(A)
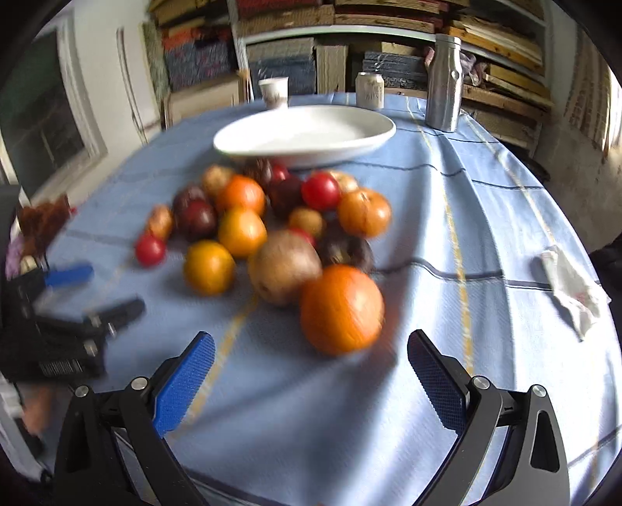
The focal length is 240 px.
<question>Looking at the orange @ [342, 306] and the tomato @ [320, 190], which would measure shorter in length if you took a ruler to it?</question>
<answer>tomato</answer>
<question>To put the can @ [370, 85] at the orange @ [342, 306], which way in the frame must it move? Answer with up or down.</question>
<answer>down</answer>
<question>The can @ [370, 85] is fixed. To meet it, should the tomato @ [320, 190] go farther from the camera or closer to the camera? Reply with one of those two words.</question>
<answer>farther</answer>
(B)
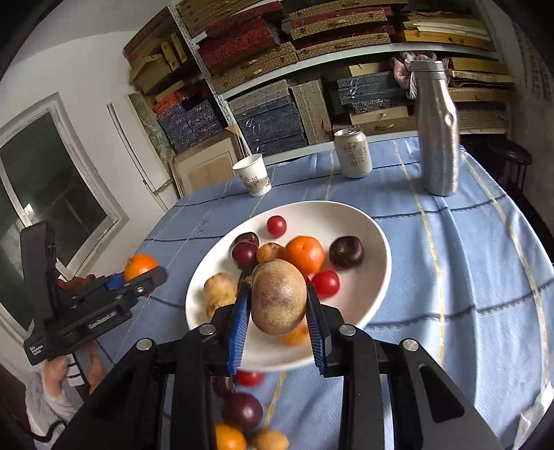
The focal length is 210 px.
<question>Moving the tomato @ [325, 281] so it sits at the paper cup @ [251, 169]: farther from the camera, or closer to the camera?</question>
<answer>farther</answer>
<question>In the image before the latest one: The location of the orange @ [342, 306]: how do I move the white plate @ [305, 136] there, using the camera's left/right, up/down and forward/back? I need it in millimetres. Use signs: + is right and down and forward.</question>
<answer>[24, 220, -229]</answer>
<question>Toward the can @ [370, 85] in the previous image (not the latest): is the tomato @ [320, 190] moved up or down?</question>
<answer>up</answer>
